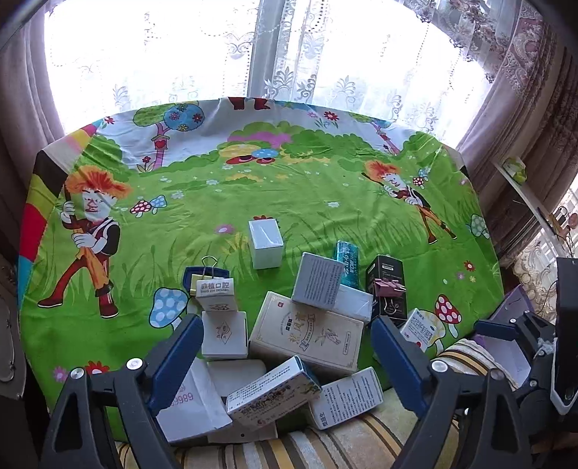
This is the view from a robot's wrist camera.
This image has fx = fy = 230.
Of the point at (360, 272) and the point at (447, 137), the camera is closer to the point at (360, 272).
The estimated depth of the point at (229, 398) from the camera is 15.2 centimetres.
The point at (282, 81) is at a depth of 54.0 centimetres.
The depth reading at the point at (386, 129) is 62.6 centimetres.
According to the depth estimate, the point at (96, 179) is 28.4 centimetres from the camera.
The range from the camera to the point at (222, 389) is 16.2 centimetres.
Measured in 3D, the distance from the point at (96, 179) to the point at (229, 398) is 38.5 centimetres.
